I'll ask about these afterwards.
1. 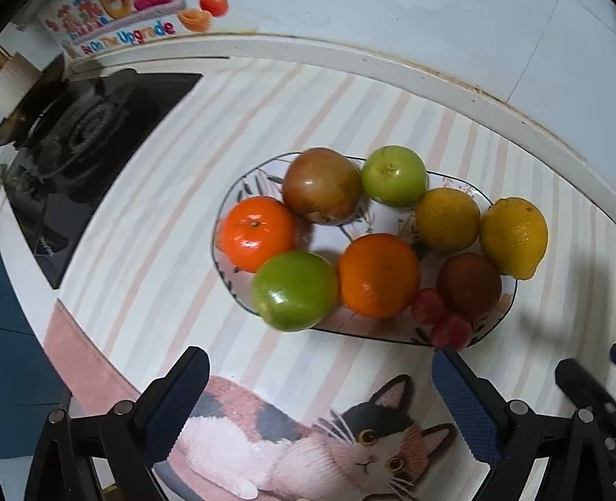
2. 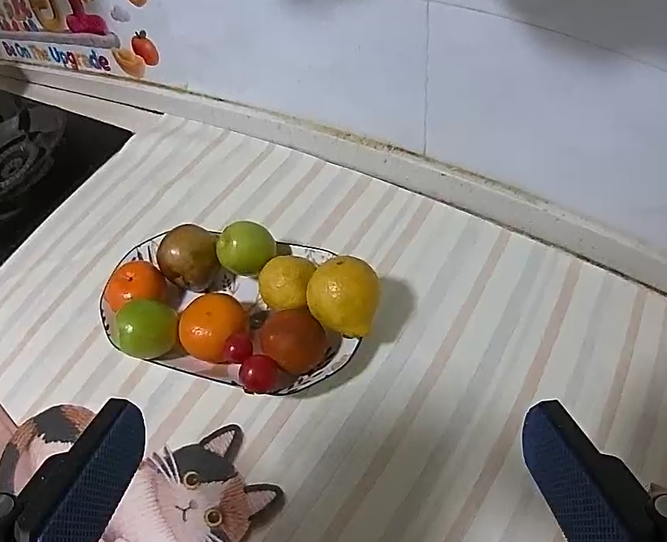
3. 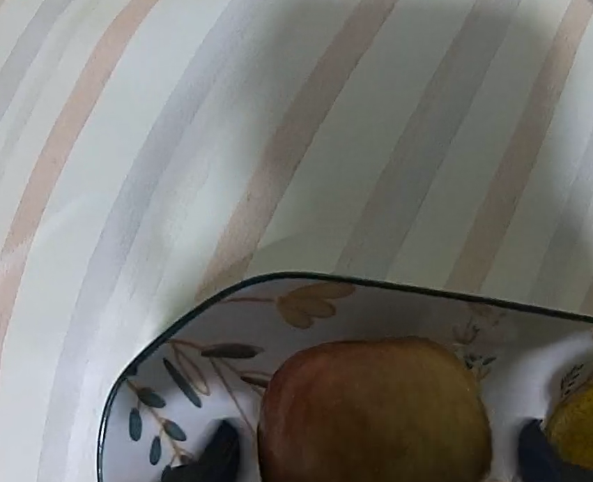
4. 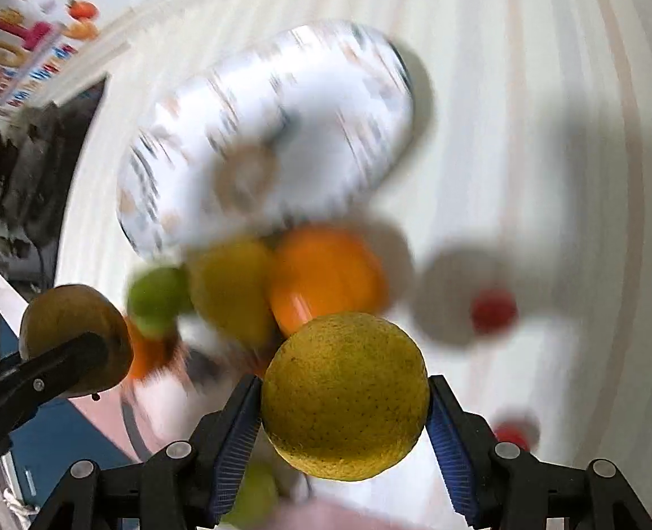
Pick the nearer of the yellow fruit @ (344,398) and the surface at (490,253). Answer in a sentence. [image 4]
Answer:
When the yellow fruit @ (344,398) and the surface at (490,253) are compared by distance to the camera, the closer is the yellow fruit @ (344,398).
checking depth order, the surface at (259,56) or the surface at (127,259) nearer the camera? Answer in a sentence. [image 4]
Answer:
Of the surface at (259,56) and the surface at (127,259), the one in front from the camera's view is the surface at (259,56).
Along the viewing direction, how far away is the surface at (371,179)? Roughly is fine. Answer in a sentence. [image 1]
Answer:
The estimated depth of the surface at (371,179) from the camera is 205 millimeters.
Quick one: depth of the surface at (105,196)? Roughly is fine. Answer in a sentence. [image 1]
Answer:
The z-distance from the camera to the surface at (105,196) is 306 millimeters.
